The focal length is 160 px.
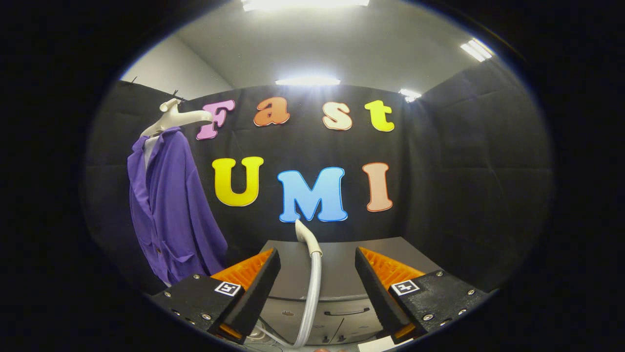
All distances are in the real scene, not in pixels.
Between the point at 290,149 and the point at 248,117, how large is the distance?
0.381m

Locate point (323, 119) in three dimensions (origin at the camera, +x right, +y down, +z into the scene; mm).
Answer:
(34, -423, 869)

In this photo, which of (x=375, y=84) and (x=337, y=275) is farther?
(x=375, y=84)

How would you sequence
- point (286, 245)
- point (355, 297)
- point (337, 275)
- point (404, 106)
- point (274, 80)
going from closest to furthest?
1. point (355, 297)
2. point (337, 275)
3. point (286, 245)
4. point (404, 106)
5. point (274, 80)

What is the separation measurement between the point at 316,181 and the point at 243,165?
1.362 feet

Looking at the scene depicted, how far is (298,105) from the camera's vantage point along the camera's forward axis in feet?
2.859

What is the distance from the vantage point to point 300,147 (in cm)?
85.2

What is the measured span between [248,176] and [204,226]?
1.758 ft

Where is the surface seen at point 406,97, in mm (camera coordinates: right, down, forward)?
(644, -708, 871)

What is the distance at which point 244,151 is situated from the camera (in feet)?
2.721

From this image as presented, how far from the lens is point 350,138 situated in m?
0.868

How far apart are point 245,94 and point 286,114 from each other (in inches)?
14.37

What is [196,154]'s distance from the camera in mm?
793

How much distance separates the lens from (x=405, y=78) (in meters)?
1.992

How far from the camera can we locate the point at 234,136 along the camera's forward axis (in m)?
0.829

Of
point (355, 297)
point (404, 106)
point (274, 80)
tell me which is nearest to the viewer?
point (355, 297)

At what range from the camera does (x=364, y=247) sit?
48.8cm

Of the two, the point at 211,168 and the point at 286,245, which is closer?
the point at 286,245

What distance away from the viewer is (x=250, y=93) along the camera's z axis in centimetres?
84.9

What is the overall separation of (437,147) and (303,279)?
0.945m

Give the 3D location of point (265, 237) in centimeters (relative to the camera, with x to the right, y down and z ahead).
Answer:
(-28.3, 34.2, 79.0)

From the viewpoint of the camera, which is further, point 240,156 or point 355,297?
point 240,156

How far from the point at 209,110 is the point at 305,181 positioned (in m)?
0.873
